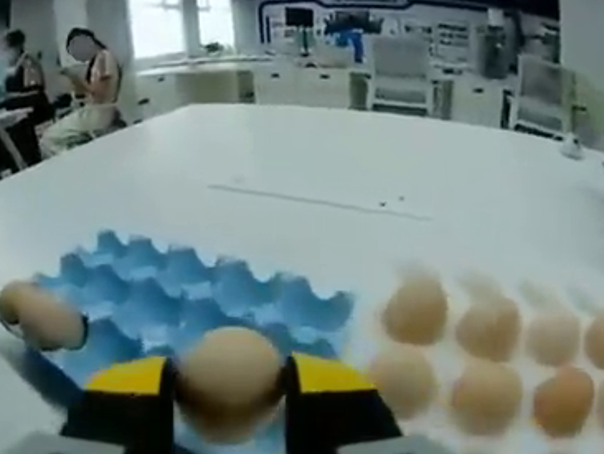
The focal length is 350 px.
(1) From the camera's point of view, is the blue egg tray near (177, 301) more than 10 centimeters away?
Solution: Yes
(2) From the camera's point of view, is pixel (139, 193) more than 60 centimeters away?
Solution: No
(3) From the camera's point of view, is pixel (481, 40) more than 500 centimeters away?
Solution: No
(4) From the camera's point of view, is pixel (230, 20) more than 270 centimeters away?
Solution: Yes
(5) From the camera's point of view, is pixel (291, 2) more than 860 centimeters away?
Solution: No
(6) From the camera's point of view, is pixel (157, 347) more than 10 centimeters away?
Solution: Yes
